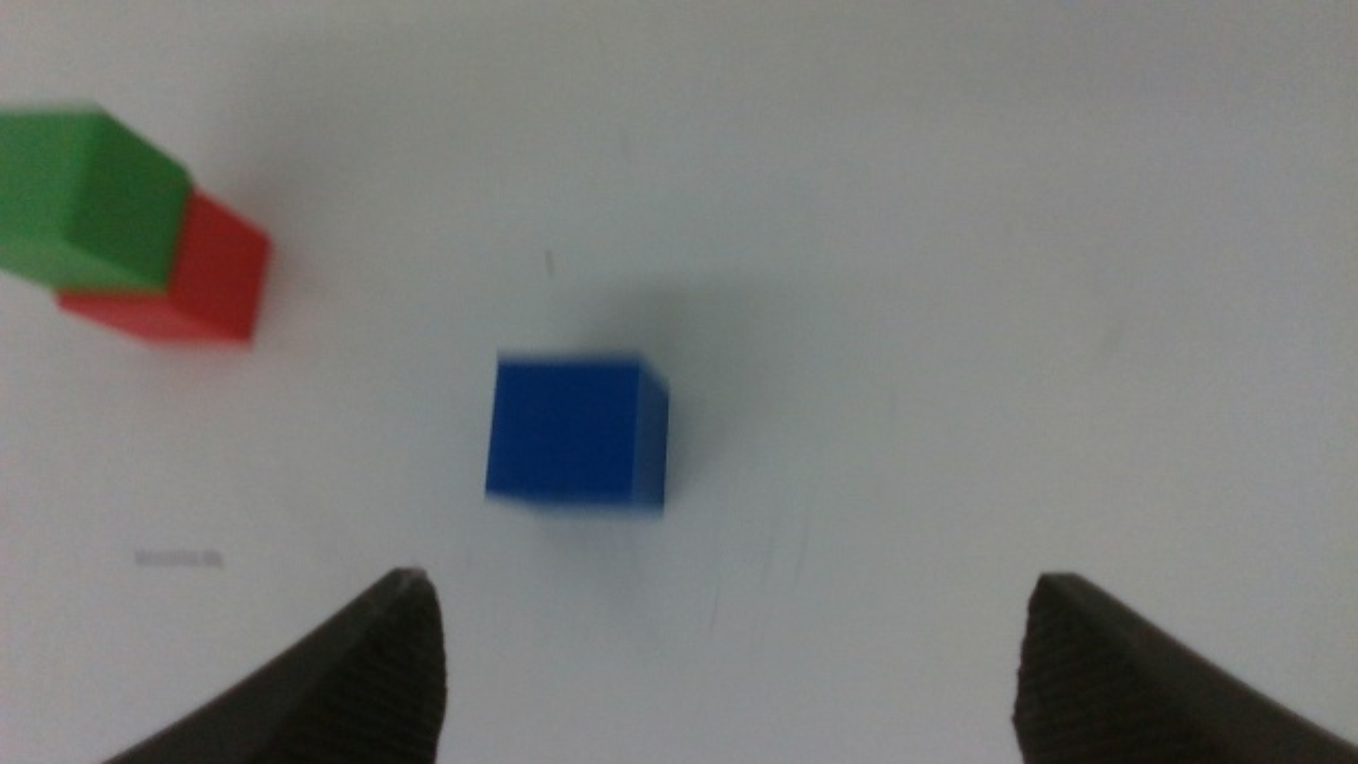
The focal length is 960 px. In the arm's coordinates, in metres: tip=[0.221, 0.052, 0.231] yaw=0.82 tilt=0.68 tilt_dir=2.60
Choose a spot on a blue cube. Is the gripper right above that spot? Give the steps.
Blue cube: pixel (573, 433)
Where the gripper would land: (801, 679)
Offset right in the image ≈ -0.067 m
Offset up in the image ≈ 0.074 m
Image right, in the arm's axes = (cos(yaw), sin(yaw)) = (cos(0.82), sin(0.82)) = (0.682, 0.731)
Image up, in the arm's axes = (-sin(yaw), cos(yaw)) = (-0.731, 0.682)
Move = offset right · image right + offset up · image up = -0.067 · (0.682, 0.731) + 0.074 · (-0.731, 0.682) = (-0.100, 0.001) m
New position = tip + move = (0.221, 0.052) + (-0.100, 0.001) = (0.121, 0.053) m
Length of the move = √((-0.100)² + 0.001²) = 0.100 m
Lined up (within 0.02 m)? 0.100 ≥ 0.02, so no
